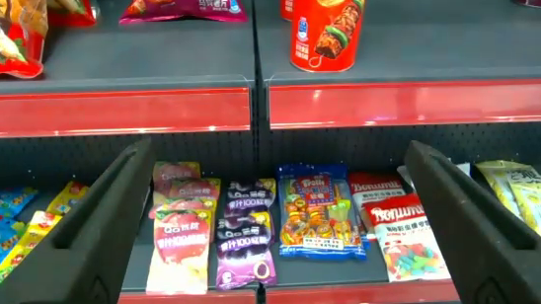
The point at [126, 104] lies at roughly 30 cm from the camera.
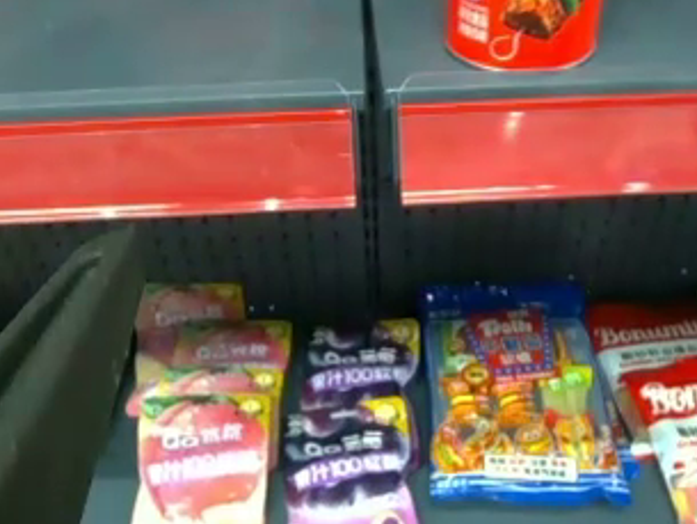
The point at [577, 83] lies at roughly 29 cm from the camera.
